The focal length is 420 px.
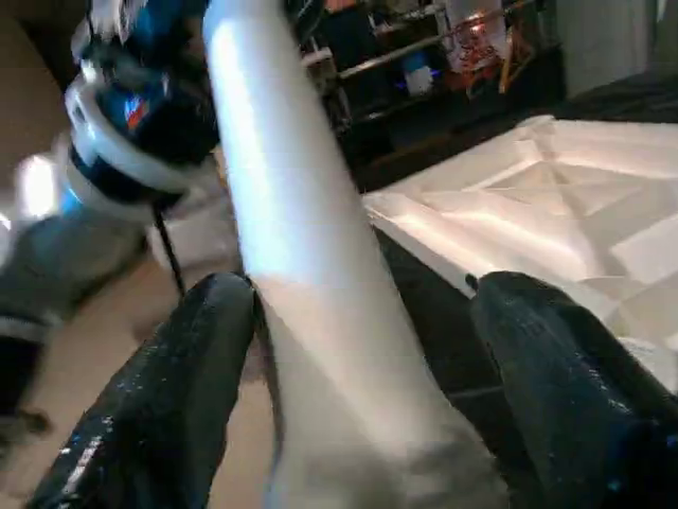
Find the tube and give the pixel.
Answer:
[307,276]

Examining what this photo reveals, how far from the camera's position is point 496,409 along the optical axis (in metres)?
0.286

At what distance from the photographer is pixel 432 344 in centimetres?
36.6

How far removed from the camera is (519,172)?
626mm

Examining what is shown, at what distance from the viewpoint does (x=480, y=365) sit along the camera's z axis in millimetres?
328

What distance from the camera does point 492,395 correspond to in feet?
0.979

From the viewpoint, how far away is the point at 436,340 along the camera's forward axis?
367 millimetres
